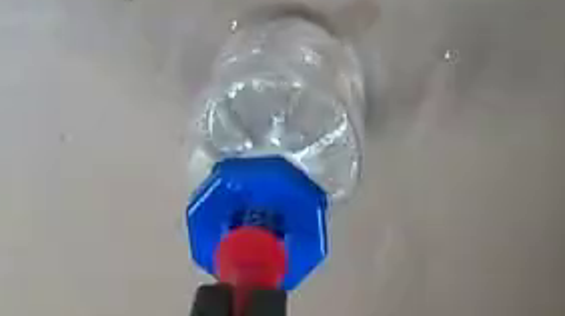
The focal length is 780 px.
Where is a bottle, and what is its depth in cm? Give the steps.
Location: (277, 129)
Opposite edges: (193, 145), (361, 156)
Apparent size = sqrt((361 - 193)**2 + (156 - 145)**2) = 168 px
Physical size ~ 4.9 cm
Depth = focal length * physical size / apparent size = 780 * 4.9 / 168 = 22.8 cm
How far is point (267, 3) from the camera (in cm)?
28.5
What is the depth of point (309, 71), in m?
0.247
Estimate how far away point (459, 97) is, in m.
0.290
